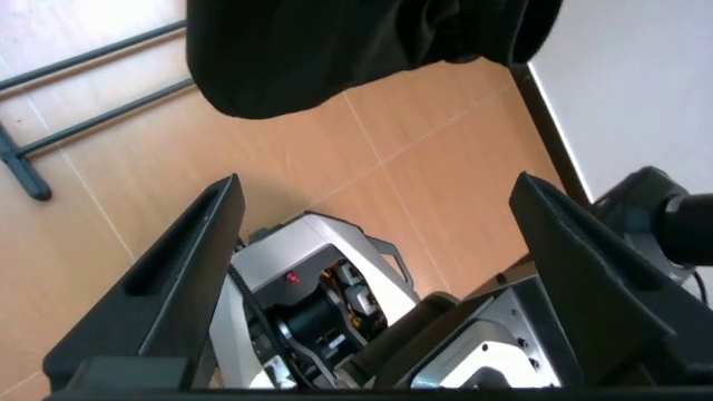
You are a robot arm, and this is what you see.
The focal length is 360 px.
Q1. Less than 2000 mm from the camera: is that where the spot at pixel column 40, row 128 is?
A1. yes

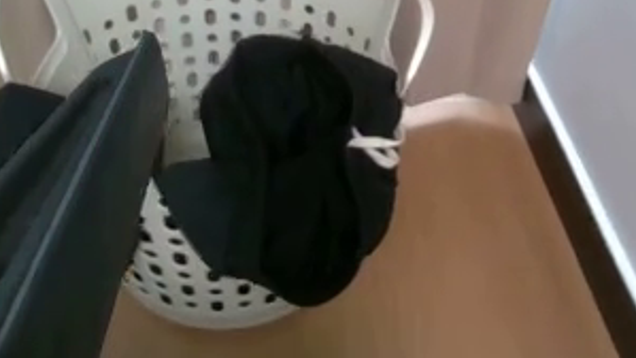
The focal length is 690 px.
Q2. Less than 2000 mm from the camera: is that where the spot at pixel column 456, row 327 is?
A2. yes

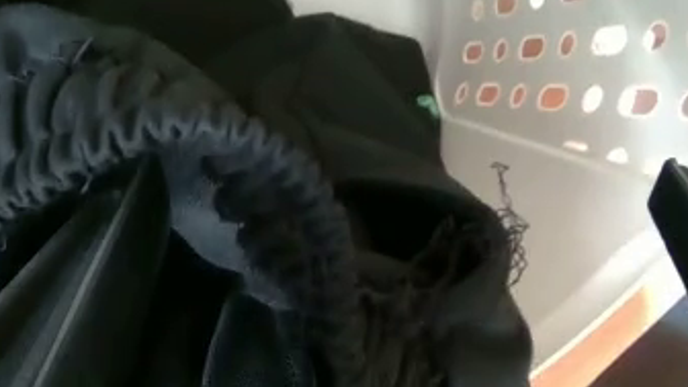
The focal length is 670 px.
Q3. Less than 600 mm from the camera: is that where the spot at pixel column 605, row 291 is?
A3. yes

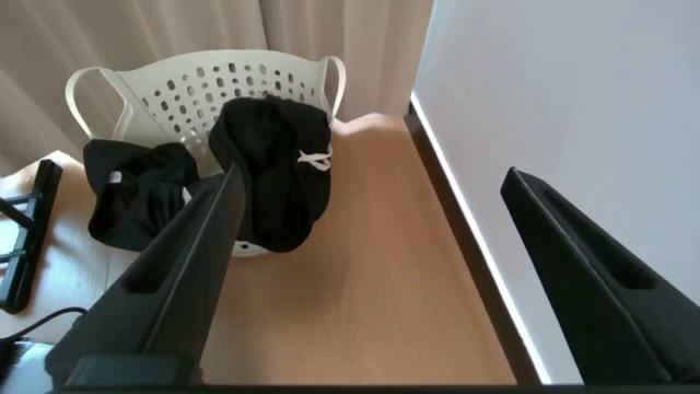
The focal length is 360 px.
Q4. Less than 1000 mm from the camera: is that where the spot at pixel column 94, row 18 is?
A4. yes

